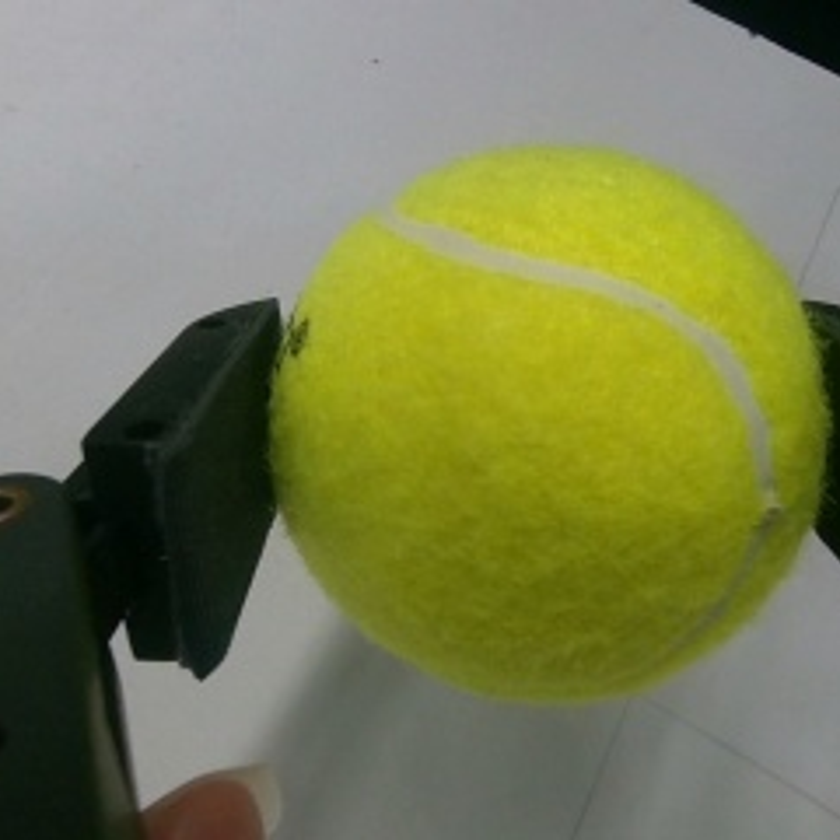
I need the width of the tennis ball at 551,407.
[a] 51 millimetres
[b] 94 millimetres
[a]
